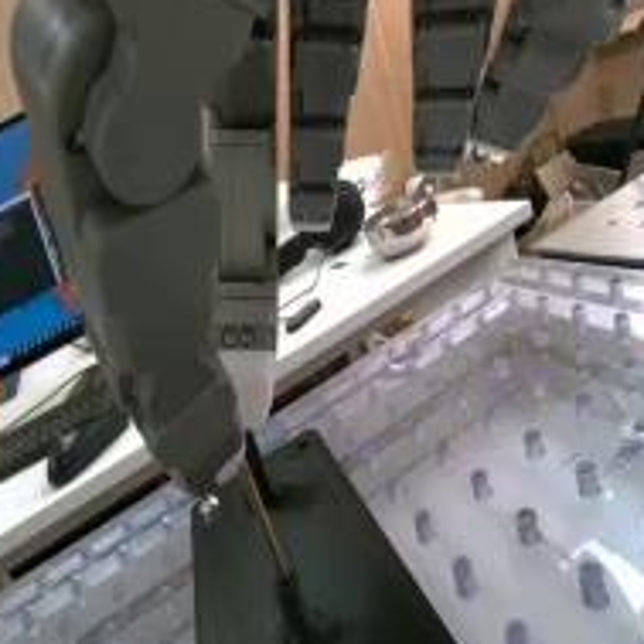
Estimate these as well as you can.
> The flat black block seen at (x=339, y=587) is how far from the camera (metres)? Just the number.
0.151
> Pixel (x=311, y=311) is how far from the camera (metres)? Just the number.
0.665
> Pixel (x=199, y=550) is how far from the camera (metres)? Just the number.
0.198
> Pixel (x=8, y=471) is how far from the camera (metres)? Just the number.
0.661
